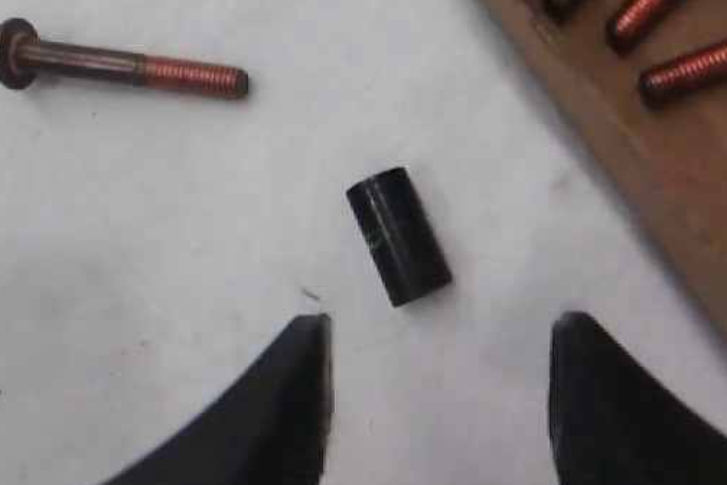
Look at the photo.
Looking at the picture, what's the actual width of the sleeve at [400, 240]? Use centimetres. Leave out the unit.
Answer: 1.8
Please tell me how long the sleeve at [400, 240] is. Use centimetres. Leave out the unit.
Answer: 3.5
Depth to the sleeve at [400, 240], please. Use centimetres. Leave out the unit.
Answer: 18.8
